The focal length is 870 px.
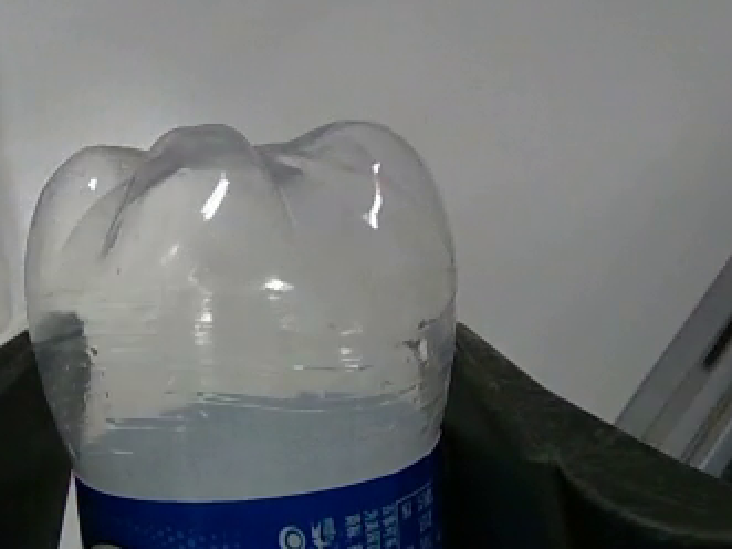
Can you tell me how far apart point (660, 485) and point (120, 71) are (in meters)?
0.348

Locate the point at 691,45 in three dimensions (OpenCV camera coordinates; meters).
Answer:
(0.169, -0.120, 0.462)

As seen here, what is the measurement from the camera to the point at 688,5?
470 millimetres

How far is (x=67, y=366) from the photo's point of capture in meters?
0.116

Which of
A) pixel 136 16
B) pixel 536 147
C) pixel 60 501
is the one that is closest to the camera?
pixel 60 501

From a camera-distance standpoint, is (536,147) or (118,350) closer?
(118,350)

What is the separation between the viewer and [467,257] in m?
0.394

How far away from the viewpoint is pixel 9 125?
1.181 feet

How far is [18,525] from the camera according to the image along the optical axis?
0.110 m

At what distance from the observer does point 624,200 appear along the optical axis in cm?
42.3

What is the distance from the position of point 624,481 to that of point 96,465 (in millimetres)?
66

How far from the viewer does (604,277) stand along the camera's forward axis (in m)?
0.407

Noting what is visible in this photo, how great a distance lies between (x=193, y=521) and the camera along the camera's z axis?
104mm

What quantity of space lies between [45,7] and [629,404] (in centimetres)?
31.7

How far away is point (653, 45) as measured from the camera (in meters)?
0.456

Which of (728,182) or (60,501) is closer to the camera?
(60,501)

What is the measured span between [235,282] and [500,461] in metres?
0.040

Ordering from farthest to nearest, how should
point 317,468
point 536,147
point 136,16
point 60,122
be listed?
point 536,147 > point 136,16 > point 60,122 > point 317,468

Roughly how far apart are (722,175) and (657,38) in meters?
0.079

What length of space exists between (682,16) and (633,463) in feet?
1.422

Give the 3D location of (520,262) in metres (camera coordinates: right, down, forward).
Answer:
(0.069, -0.006, 0.399)

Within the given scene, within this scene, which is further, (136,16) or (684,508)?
(136,16)

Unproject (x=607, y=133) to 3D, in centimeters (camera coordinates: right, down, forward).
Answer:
(11.7, -6.9, 43.2)
